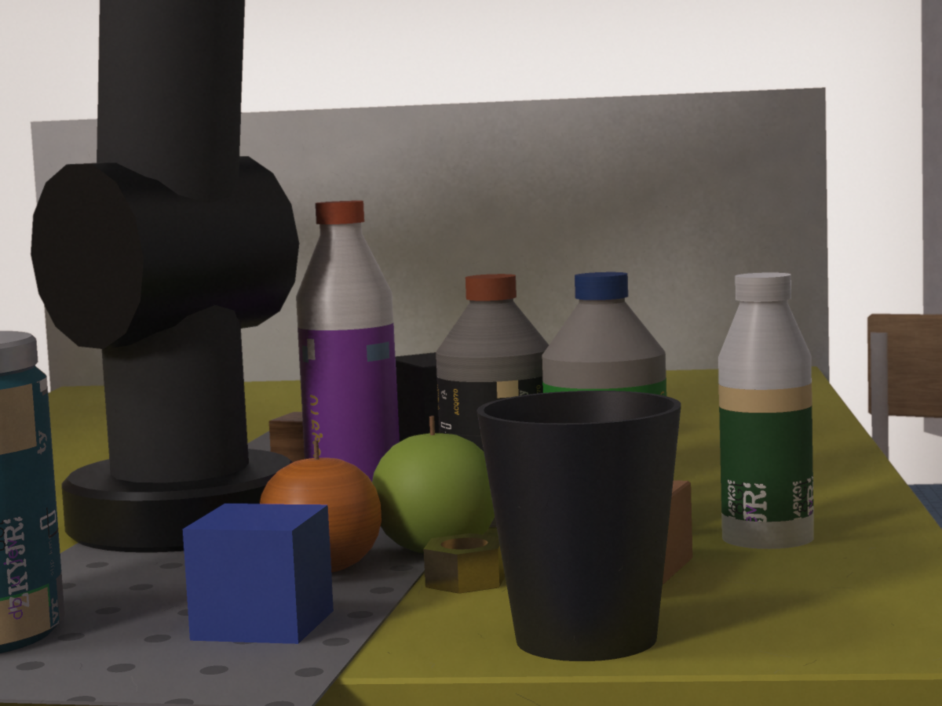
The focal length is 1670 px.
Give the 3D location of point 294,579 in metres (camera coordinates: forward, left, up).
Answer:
(0.762, 0.080, -0.103)

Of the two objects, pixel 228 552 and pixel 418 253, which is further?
pixel 418 253

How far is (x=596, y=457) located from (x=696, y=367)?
892 millimetres

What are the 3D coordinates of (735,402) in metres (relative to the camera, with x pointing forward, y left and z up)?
(0.905, -0.143, -0.027)

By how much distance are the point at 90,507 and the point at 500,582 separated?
0.255 m

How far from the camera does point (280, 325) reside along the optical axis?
5.296 feet

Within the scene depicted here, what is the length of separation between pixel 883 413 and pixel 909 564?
1988 millimetres

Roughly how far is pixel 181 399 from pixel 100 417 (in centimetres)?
50.2

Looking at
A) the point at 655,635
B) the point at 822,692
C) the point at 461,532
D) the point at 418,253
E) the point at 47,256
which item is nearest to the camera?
the point at 822,692

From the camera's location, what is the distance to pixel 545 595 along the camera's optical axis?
0.726 metres

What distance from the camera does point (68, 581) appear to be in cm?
89.3

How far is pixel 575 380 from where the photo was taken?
0.921 m

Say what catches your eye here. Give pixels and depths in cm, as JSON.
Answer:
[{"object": "cup", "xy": [582, 516], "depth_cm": 71.1}]

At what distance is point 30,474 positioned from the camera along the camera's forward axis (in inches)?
30.31

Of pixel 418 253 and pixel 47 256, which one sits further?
pixel 418 253

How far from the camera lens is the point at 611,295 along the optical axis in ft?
3.053

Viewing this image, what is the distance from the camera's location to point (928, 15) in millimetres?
6023

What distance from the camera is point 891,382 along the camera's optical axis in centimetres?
279.5
